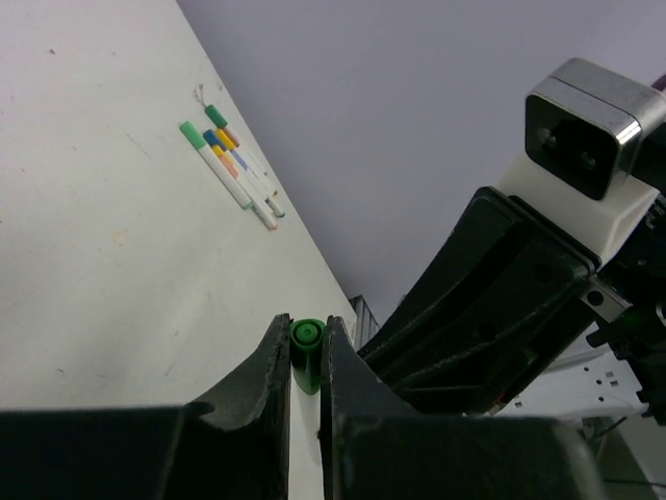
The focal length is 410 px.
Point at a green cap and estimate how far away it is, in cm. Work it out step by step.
Location: (190, 132)
Endpoints: (182, 123), (203, 147)
Size in pixels = sqrt((203 - 182)^2 + (147 - 123)^2) = 32 px
True size ≈ 3.3 cm
Depth = focal length * true size / size in pixels = 410 * 3.3 / 32 = 42.3 cm
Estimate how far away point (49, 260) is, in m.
0.250
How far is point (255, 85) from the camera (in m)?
0.624
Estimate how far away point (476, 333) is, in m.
0.168
